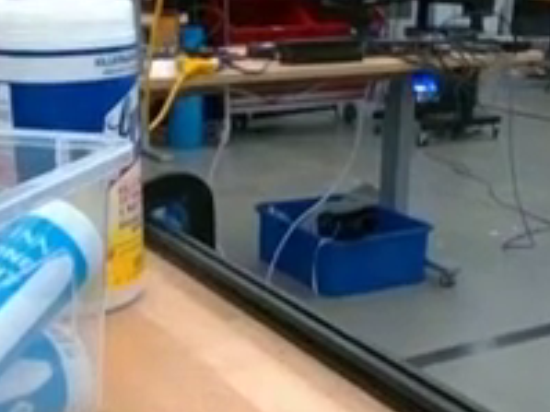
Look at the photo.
<question>How far is the spot at 324,407 from where the picture was taken in millimeters? Reply in plain English.</question>
<answer>The spot at 324,407 sits about 490 millimeters away.</answer>
<question>How far is the spot at 228,300 from where the picture was taken in millimeters? Reply in plain English.</question>
<answer>The spot at 228,300 sits about 647 millimeters away.</answer>
<question>How far is the spot at 70,324 from where the picture was taken in millimeters? Reply in plain English.</question>
<answer>The spot at 70,324 sits about 409 millimeters away.</answer>
